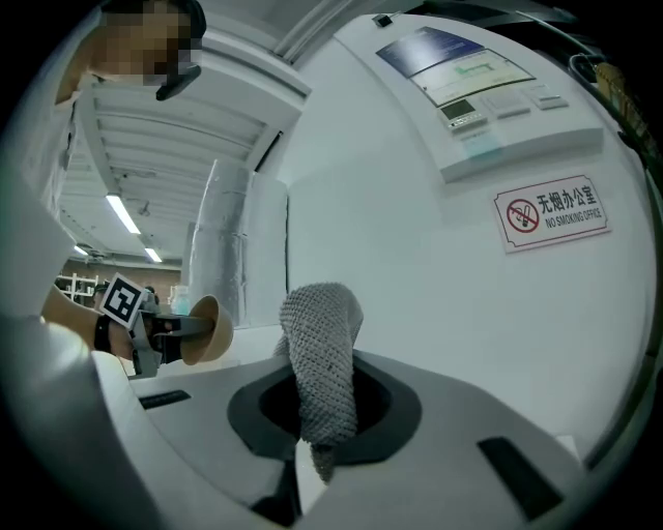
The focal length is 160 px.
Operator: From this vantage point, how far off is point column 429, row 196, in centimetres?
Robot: roughly 29.5 centimetres
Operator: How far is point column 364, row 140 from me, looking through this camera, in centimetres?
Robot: roughly 44.0 centimetres
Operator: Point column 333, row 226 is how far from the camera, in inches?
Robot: roughly 19.3 inches
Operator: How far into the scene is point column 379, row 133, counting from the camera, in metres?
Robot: roughly 0.398 metres
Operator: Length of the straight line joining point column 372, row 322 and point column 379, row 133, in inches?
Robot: roughly 22.3 inches
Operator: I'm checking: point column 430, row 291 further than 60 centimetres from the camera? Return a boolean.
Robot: false
